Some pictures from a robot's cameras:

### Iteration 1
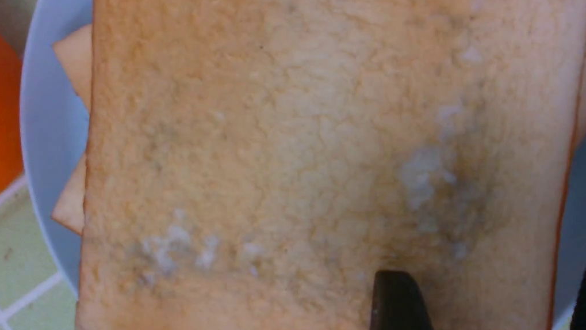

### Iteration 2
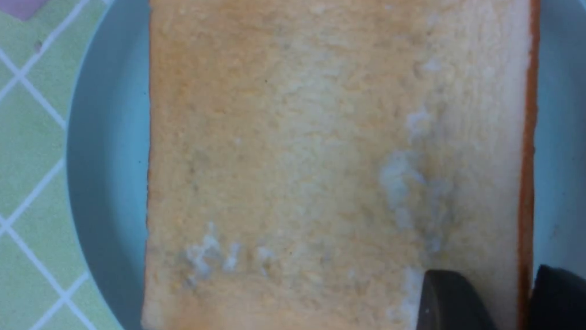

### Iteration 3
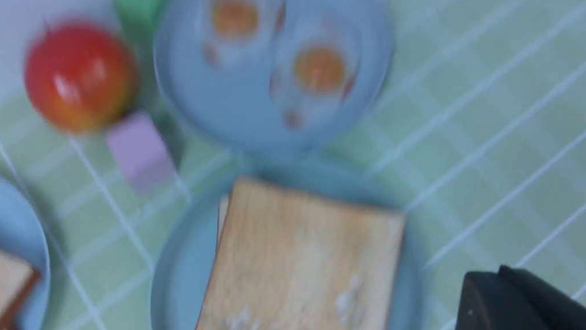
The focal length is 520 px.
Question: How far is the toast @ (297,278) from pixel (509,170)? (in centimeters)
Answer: 22.4 centimetres

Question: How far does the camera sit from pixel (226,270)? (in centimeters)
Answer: 34.8 centimetres

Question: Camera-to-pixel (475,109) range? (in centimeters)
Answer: 48.8 centimetres

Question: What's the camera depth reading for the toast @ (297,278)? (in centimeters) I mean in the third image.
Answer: 35.2 centimetres

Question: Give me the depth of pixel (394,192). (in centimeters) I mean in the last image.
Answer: 44.3 centimetres

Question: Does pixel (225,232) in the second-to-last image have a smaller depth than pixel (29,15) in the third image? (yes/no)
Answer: Yes

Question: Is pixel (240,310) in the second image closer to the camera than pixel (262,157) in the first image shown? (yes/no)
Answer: No

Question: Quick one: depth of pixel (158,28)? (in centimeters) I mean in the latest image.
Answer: 48.1 centimetres

